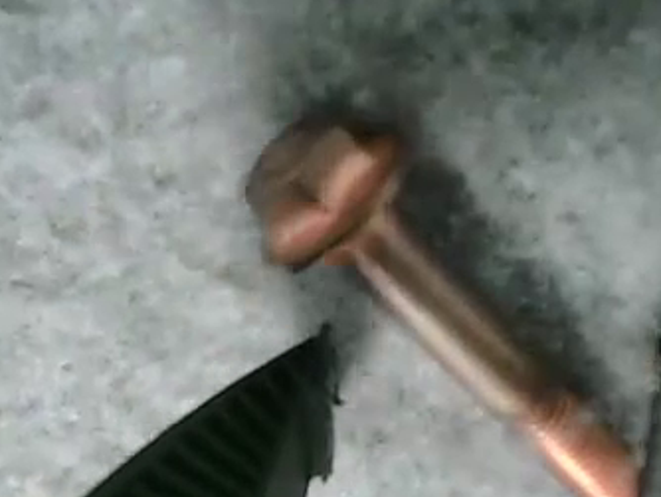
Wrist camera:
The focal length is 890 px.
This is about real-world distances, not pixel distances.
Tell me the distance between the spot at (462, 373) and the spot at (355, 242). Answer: Around 2.2cm
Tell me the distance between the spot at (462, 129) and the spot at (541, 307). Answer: Around 2.5cm
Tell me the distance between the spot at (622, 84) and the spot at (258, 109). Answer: Around 4.0cm
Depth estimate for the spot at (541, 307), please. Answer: Around 10.8cm
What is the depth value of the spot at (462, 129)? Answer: Around 9.9cm
